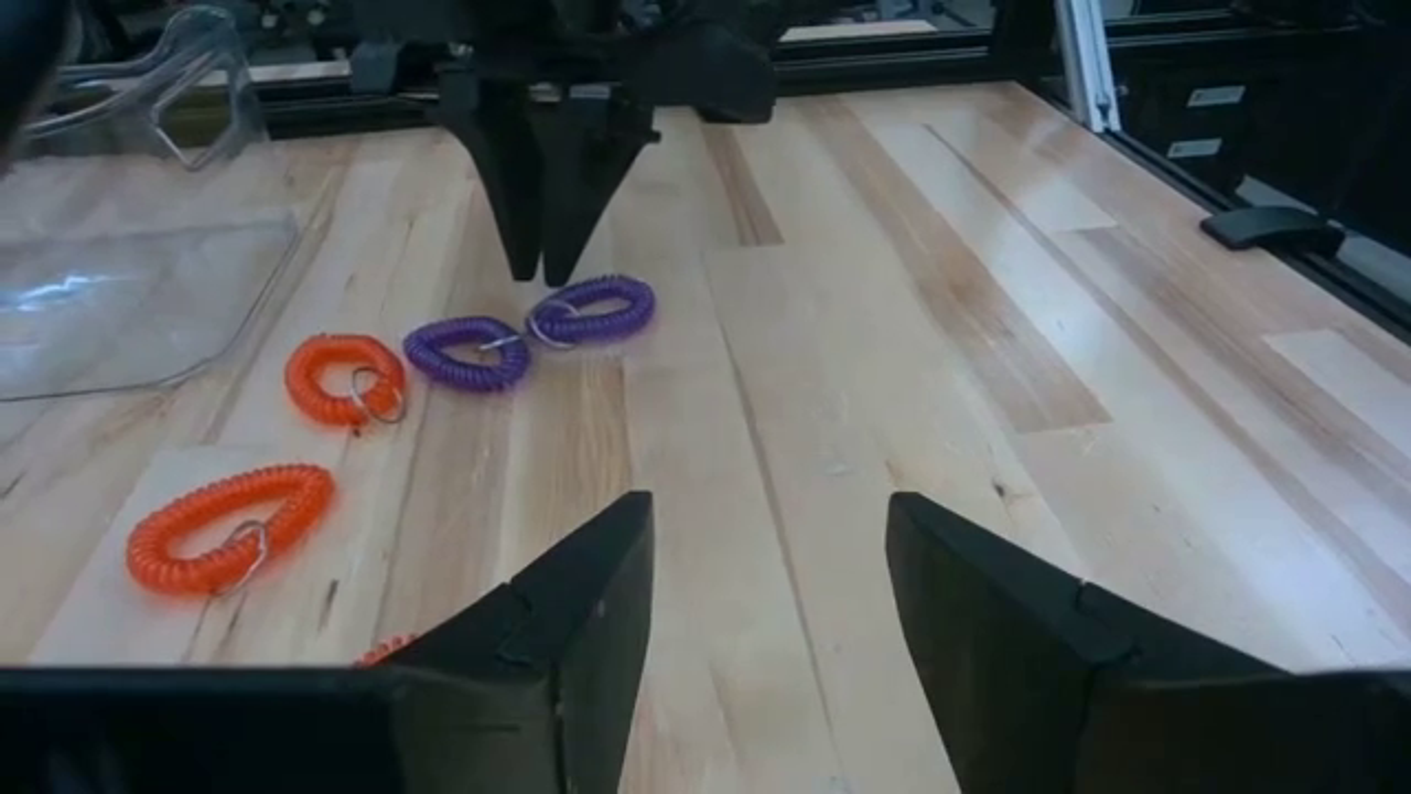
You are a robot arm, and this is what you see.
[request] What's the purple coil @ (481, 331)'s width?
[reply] Maybe 0.051m.
